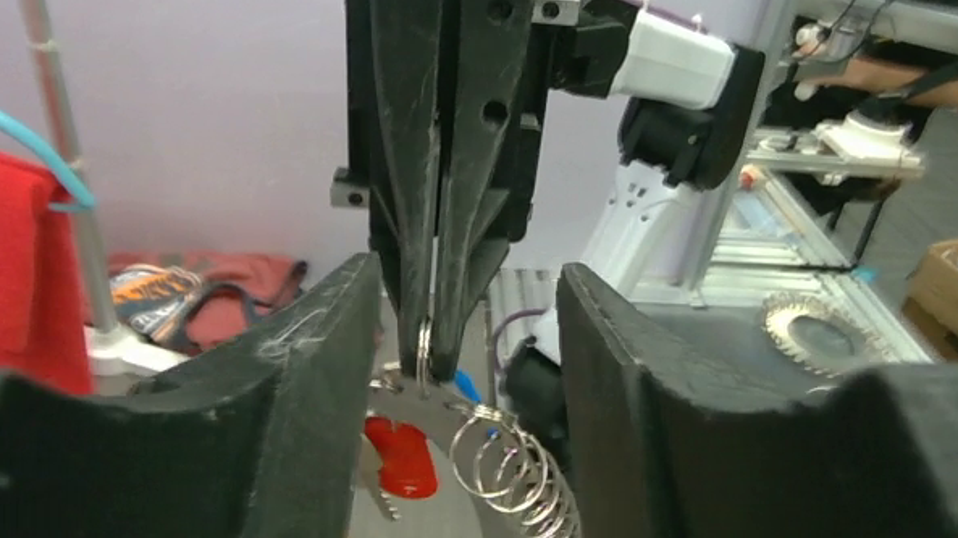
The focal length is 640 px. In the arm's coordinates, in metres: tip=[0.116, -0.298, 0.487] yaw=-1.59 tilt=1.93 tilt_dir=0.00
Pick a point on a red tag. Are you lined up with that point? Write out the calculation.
Red tag: pixel (407, 469)
Where the gripper would land if lowered vertically: (456, 406)
Error right in the picture ≈ -0.013 m
Error up in the picture ≈ -0.005 m
Picture right, in the arm's axes = (cos(yaw), sin(yaw)) = (cos(-1.59), sin(-1.59)) = (-0.019, -1.000)
Picture up, in the arm's axes = (-sin(yaw), cos(yaw)) = (1.000, -0.019)
Move = error right × picture right + error up × picture up = -0.013 × (-0.019, -1.000) + (-0.005) × (1.000, -0.019) = (-0.005, 0.013) m
Target = tip + move = (0.116, -0.298) + (-0.005, 0.013) = (0.111, -0.285) m
Length of the move = √((-0.005)² + 0.013²) = 0.014 m
Lined up (within 0.02 m)? 0.014 < 0.02, so yes
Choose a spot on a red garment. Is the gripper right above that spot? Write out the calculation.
Red garment: pixel (20, 323)
Where the gripper would land if lowered vertically: (456, 406)
Error right in the picture ≈ -0.278 m
Error up in the picture ≈ 0.187 m
Picture right, in the arm's axes = (cos(yaw), sin(yaw)) = (cos(-1.59), sin(-1.59)) = (-0.019, -1.000)
Picture up, in the arm's axes = (-sin(yaw), cos(yaw)) = (1.000, -0.019)
Move = error right × picture right + error up × picture up = -0.278 × (-0.019, -1.000) + 0.187 × (1.000, -0.019) = (0.192, 0.274) m
Target = tip + move = (0.116, -0.298) + (0.192, 0.274) = (0.308, -0.024) m
Length of the move = √(0.192² + 0.274²) = 0.335 m
Lined up (within 0.02 m)? 0.335 ≥ 0.02, so no
